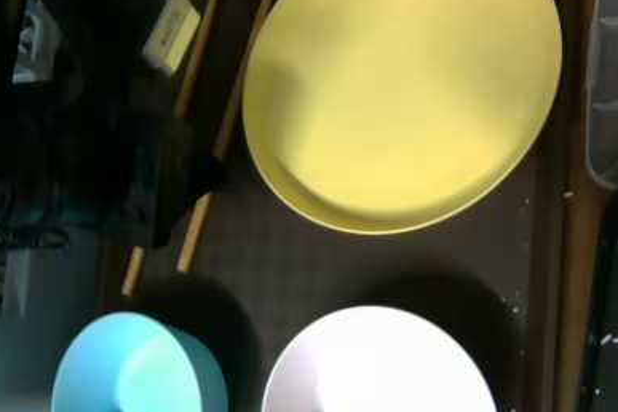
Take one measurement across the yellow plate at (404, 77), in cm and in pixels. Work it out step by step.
True span ≈ 17.9 cm
Edge pixels: (243, 111), (546, 111)
Span in the image = 546 − 243 = 303 px
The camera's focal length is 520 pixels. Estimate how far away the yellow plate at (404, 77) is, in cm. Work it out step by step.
Distance = focal length × true span / span in the image = 520 × 17.9 / 303 = 30.7 cm
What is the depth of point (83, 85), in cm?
23.6
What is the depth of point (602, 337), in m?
0.254
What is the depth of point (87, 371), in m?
0.345
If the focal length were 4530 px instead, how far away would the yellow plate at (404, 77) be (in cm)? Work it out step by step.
Distance = focal length × true span / span in the image = 4530 × 17.9 / 303 = 267.6 cm
